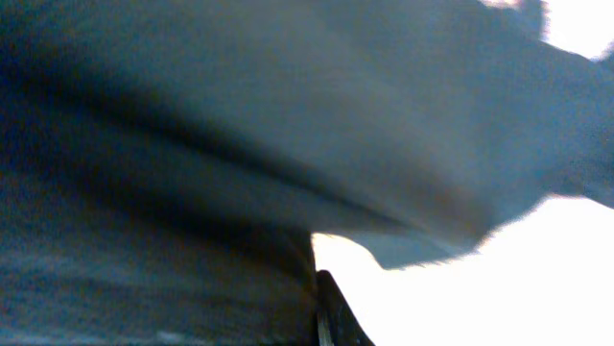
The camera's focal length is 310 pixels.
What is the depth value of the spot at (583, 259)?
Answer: 168 mm
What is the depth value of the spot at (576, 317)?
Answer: 167 mm
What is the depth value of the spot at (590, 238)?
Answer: 167 mm
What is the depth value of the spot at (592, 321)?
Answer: 164 mm
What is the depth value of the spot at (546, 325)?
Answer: 174 mm
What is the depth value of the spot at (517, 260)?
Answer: 183 mm
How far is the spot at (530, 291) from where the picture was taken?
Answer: 179 mm
